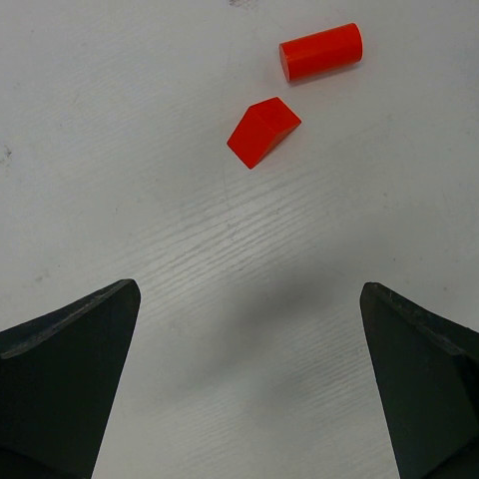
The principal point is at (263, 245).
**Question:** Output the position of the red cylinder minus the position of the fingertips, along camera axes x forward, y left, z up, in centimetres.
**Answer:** (9.6, -4.9, 14.1)

